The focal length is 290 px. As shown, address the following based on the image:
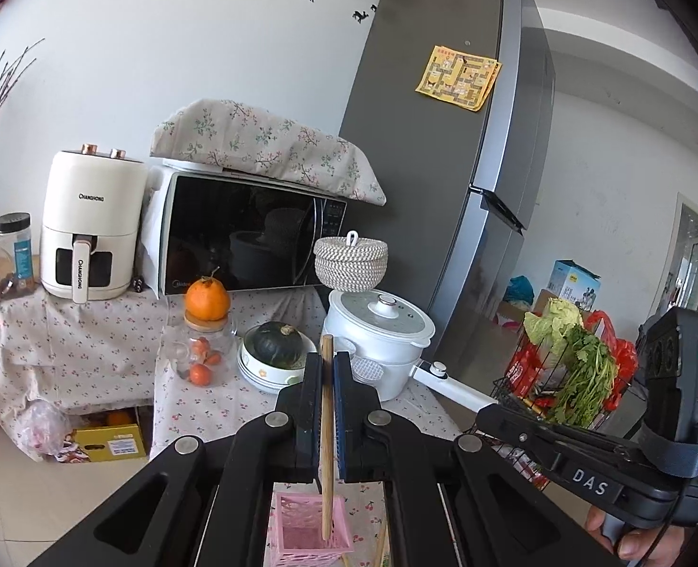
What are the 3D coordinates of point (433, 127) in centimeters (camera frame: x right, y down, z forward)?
(25.8, -46.5, 75.9)

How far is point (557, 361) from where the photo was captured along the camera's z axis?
492 millimetres

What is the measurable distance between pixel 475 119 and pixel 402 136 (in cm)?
24.9

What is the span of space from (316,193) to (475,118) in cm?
50.1

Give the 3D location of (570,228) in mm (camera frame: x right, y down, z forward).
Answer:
(2275, -566, 2309)

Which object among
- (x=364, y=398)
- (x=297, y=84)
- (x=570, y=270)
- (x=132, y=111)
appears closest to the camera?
(x=364, y=398)

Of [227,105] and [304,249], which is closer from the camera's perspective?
[227,105]

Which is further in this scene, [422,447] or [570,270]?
[570,270]

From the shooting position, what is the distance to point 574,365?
40.8cm

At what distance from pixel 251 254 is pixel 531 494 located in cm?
65.3

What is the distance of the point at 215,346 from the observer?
48.7 centimetres

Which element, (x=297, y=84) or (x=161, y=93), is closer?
(x=161, y=93)

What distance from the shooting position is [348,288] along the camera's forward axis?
0.637 meters

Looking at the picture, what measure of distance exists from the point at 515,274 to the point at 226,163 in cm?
291.7

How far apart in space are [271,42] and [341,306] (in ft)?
2.825

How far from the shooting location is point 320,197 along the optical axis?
691mm

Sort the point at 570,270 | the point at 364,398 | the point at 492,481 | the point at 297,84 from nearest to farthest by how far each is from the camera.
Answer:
the point at 492,481
the point at 364,398
the point at 297,84
the point at 570,270

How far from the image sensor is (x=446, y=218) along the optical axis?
0.772 meters

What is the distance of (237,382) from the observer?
52.2cm

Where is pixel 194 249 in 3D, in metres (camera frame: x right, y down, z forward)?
(-0.303, -0.068, 0.513)

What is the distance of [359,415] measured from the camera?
0.267 feet

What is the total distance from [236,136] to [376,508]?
671 millimetres

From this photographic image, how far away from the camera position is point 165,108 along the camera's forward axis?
1.866ft
